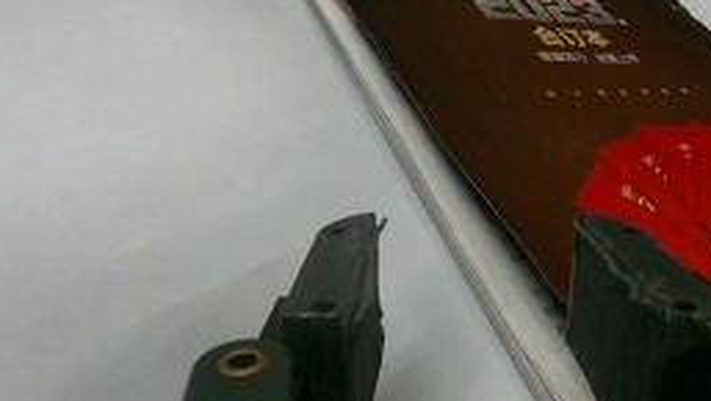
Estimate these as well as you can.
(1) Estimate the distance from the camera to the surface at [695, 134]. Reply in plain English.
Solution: The surface at [695, 134] appears at a camera distance of 8.7 inches.
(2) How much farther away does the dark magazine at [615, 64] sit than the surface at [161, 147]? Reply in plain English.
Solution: Measured from the camera, the dark magazine at [615, 64] sits behind the surface at [161, 147] by 3.2 inches.
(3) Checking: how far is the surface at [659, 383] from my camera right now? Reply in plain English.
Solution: The surface at [659, 383] sits 2.7 inches from the camera.
